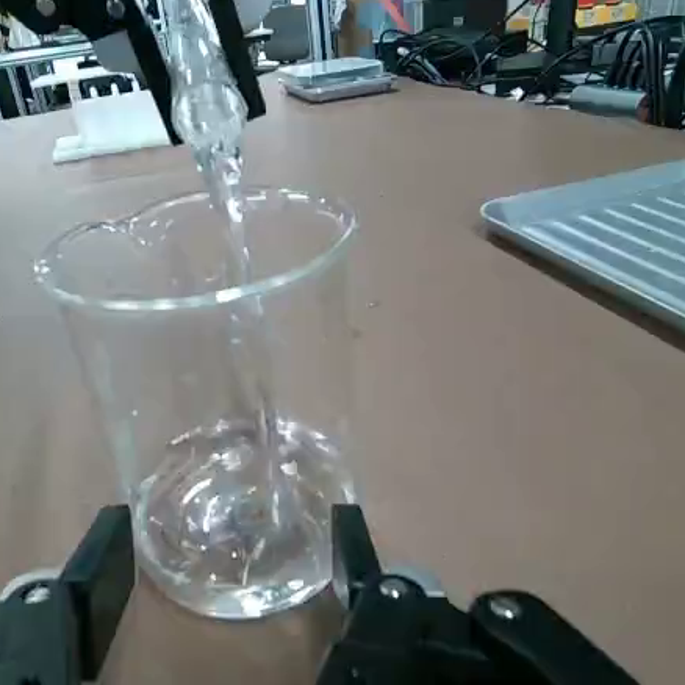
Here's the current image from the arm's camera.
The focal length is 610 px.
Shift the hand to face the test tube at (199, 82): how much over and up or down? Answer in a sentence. Go 1.4 centimeters to the left and 12.4 centimeters up.
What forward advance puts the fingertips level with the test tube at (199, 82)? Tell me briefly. Still 5.6 centimeters.
